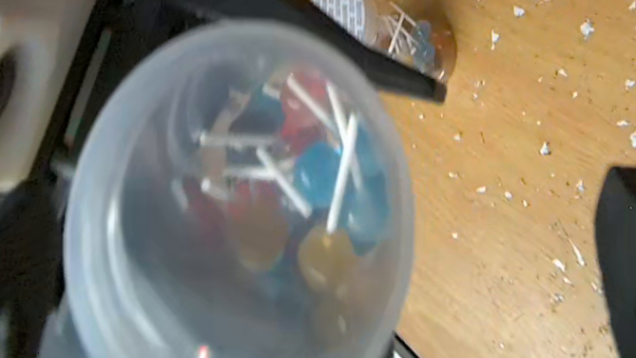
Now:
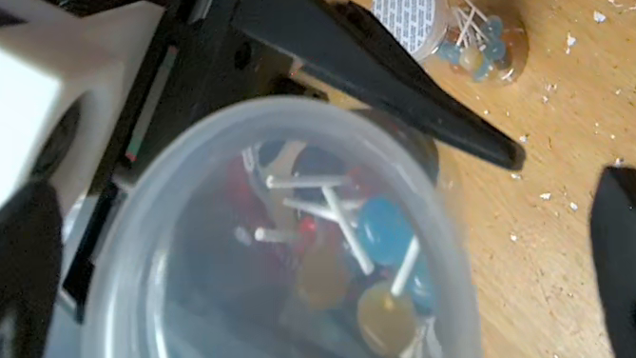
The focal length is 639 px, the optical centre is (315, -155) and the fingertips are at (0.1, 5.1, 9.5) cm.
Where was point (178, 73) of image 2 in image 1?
[113, 53]
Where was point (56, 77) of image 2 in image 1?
out of view
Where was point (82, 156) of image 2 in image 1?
[19, 121]
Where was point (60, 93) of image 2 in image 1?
out of view
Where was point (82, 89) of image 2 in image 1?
[17, 37]
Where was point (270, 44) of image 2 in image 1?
[203, 12]
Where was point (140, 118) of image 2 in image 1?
[78, 98]
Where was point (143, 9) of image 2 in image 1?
out of view
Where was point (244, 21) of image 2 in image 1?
out of view
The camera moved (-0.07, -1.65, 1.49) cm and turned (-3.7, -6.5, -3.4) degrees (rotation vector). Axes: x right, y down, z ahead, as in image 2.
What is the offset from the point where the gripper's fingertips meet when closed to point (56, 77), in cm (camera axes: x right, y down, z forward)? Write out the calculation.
Match in image 1: out of view, so can't triangulate
Depth by eye ≈ 10.9 cm
Right of the camera ≈ -4.4 cm
Down from the camera ≈ 3.7 cm
Offset = (right, down, depth) - fingertips = (-4.4, 3.7, 10.9) - (0.1, 5.1, 9.5) = (-4.5, -1.4, 1.4) cm
Between the fingers? no
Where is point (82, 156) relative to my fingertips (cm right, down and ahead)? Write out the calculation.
Match in image 1: (19, 121)
Lens distortion: small
With the camera's turn undone = (19, 121) rotated by (3.7, 6.5, 3.4) degrees = (95, 48)
Disparity in y = 48 - 156 = -108 px
Pixels from centre = 48 - (-155) = 203 px
Depth = (focal length · move down - pixels from centre · move ahead) / disparity = (639 · (-1.65) - 203 · 1.49) / (-108) = (-1054.35 - 302.47) / (-108) = -1356.82 / (-108) = 12.6 cm
Right of the camera ≈ -4.6 cm
Down from the camera ≈ 5.7 cm
Offset = (right, down, depth) - fingertips = (-4.6, 5.7, 12.6) - (0.1, 5.1, 9.5) = (-4.7, 0.6, 3.1) cm
Between the fingers? no
